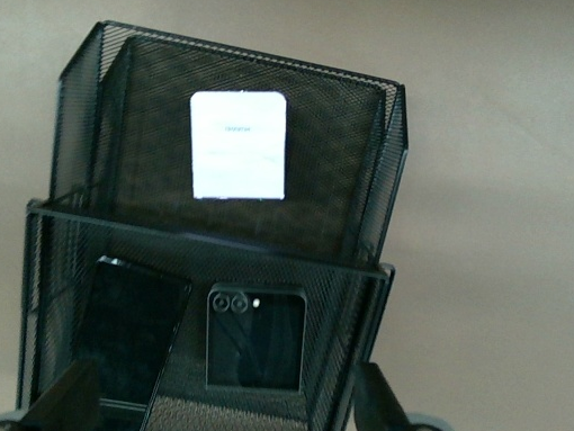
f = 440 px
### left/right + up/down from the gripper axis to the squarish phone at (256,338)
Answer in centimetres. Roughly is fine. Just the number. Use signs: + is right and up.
(1, -5)

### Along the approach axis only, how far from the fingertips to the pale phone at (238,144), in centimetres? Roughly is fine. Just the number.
19

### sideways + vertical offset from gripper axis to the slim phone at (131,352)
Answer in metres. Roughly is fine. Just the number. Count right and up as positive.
(-0.08, -0.06)

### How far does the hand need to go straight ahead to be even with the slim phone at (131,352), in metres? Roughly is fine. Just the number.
0.15

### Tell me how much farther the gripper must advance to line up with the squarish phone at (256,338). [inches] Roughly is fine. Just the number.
6

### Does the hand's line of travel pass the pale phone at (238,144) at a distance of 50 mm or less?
no

